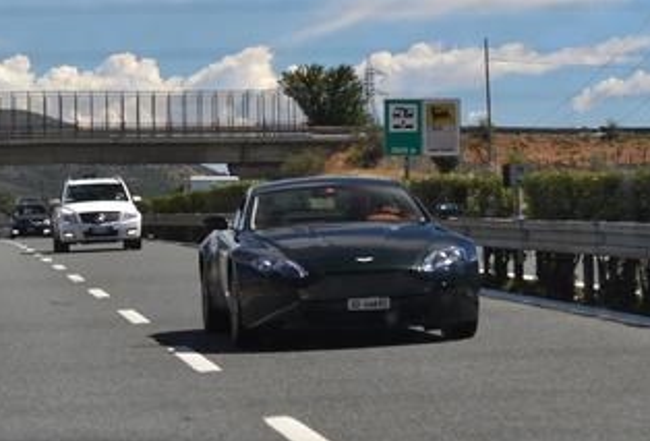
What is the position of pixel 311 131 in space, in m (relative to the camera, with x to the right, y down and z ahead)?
(-0.07, -0.43, 8.86)

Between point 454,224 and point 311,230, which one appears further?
point 454,224

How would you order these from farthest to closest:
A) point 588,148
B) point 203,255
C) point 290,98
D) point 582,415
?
1. point 203,255
2. point 588,148
3. point 582,415
4. point 290,98

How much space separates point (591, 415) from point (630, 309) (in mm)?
8992

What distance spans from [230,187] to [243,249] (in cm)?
4040

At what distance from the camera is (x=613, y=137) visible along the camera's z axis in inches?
465

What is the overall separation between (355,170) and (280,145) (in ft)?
17.0

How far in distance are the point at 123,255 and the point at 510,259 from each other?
12.4 m

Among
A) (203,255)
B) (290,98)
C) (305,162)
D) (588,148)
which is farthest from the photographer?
(203,255)

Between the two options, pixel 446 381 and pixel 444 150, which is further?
pixel 444 150

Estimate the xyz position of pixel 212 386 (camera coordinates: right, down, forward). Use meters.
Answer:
(-0.68, 0.99, 11.00)

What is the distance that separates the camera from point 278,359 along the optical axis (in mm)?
12697

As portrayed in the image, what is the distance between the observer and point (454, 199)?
35.7 m

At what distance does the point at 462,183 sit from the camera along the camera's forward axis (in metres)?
35.6

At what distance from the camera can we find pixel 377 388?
34.8 feet

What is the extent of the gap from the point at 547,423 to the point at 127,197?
3438 centimetres

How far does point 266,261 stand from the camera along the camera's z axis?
1286 centimetres

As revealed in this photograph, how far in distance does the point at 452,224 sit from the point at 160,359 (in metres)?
10.5

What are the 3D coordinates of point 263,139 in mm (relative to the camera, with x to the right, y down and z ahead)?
(-262, -346, 7808)

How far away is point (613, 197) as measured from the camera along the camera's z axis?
86.5 ft

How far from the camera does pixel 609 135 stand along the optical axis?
11.2 m

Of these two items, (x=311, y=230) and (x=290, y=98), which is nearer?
(x=290, y=98)

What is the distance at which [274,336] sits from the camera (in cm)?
1423
